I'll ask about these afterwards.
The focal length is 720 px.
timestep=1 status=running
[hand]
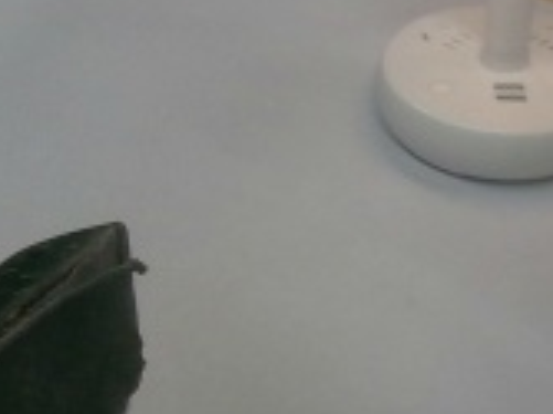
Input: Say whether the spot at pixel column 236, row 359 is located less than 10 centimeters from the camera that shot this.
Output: no
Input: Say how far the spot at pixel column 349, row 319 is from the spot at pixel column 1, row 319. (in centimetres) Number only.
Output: 19.5
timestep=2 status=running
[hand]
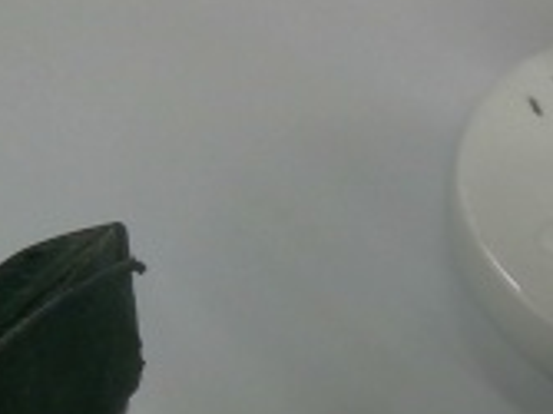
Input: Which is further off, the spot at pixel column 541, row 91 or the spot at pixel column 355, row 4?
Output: spot at pixel column 355, row 4
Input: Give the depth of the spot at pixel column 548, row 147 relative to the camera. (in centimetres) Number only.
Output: 18.5
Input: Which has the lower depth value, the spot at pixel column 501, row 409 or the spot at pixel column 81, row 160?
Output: spot at pixel column 501, row 409
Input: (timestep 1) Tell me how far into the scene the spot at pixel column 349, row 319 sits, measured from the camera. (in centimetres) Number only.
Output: 25.8
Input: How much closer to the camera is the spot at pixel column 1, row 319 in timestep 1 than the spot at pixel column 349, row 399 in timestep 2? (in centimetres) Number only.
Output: 11.3
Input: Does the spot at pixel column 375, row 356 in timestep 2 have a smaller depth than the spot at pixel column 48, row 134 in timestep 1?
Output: yes
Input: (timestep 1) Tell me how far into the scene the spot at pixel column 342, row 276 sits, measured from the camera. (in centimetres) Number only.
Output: 27.4
